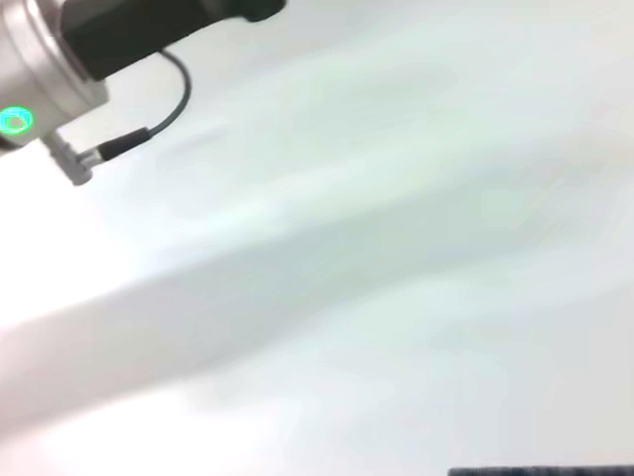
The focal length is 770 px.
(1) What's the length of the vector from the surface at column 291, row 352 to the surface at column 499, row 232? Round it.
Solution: 12 centimeters
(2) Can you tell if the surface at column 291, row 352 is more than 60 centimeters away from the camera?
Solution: No
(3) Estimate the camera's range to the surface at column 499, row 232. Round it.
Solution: 38 centimeters
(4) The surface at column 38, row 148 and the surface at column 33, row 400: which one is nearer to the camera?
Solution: The surface at column 33, row 400
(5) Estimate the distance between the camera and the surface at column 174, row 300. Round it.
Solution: 40 centimeters
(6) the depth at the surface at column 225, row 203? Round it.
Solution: 43 centimeters
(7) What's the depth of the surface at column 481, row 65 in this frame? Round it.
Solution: 45 centimeters
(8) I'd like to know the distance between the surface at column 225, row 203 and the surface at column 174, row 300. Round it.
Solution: 6 centimeters
